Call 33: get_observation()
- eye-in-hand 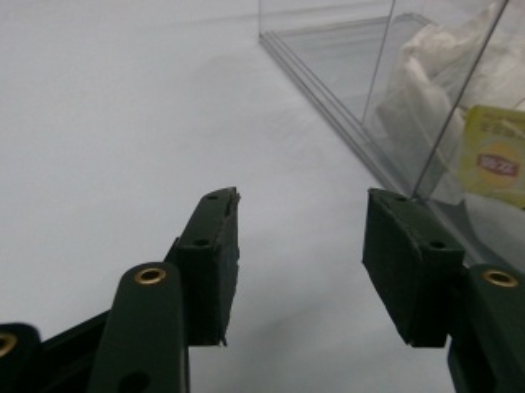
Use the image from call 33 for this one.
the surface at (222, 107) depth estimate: 21.6 cm
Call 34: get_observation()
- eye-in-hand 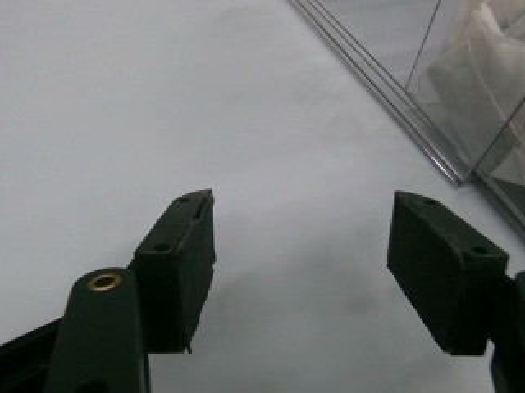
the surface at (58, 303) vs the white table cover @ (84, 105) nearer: the surface at (58, 303)
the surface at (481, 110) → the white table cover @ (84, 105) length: 16.9 cm
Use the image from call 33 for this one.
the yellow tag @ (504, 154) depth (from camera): 11.6 cm
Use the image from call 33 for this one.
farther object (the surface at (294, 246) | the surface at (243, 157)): the surface at (243, 157)
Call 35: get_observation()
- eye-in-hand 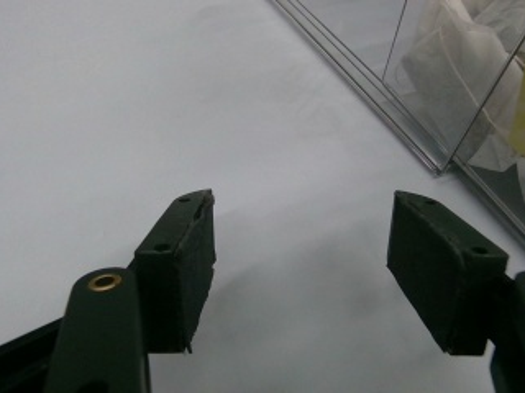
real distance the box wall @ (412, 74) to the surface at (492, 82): 3.7 cm
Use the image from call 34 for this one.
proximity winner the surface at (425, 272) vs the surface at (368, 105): the surface at (425, 272)
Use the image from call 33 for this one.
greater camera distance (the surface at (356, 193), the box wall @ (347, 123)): the box wall @ (347, 123)
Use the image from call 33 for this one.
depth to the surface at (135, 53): 25.9 cm
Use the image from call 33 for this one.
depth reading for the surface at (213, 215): 7.9 cm
